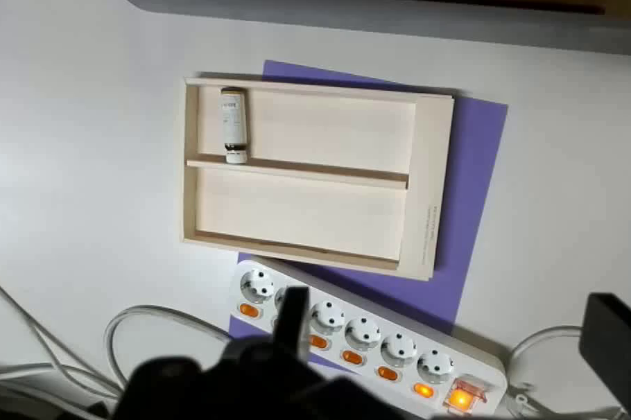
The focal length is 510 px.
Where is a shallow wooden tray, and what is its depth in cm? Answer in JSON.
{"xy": [425, 186], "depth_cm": 52.3}
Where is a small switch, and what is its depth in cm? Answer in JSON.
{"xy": [423, 390], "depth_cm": 54.5}
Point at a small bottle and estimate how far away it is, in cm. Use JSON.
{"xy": [234, 124], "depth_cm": 53.7}
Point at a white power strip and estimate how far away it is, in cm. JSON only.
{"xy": [381, 324], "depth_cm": 53.5}
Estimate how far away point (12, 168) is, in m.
0.62
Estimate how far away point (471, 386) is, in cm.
53.2
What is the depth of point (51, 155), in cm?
60.5
